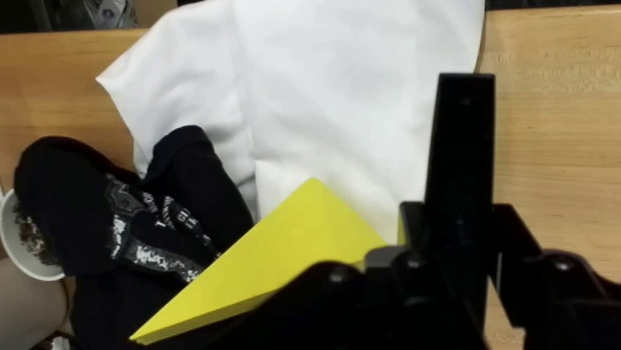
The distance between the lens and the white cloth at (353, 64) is 0.364 m.
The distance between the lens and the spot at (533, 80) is 0.331 m.
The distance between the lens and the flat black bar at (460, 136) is 0.159 m.
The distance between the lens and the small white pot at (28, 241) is 0.481 m.
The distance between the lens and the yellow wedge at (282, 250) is 0.337 m.
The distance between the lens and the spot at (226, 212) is 0.381 m.
